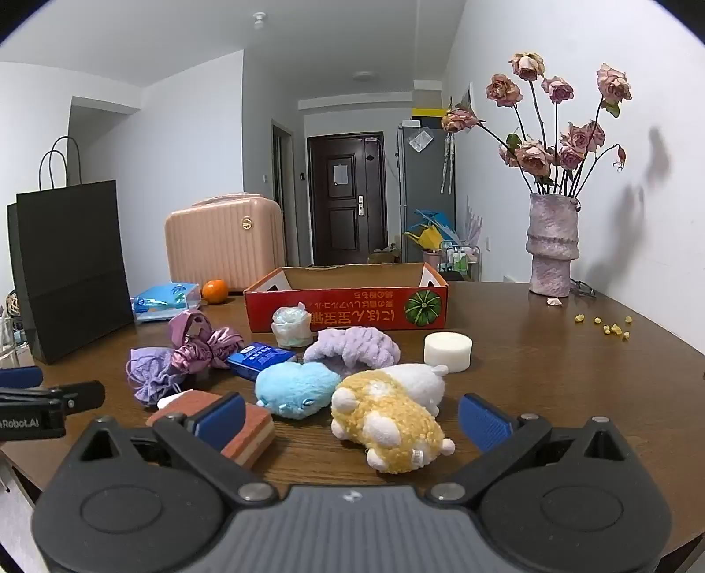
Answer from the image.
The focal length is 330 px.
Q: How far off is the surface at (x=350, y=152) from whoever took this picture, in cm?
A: 453.9 cm.
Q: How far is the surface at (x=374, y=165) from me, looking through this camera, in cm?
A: Somewhere near 457.3 cm.
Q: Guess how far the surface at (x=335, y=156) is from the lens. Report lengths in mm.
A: I'd estimate 4586 mm.
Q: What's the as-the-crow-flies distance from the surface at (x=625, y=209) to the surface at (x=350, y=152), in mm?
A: About 4626 mm apart.
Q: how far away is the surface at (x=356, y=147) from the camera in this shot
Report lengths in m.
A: Looks like 4.498 m.
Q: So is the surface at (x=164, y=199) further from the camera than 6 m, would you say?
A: no
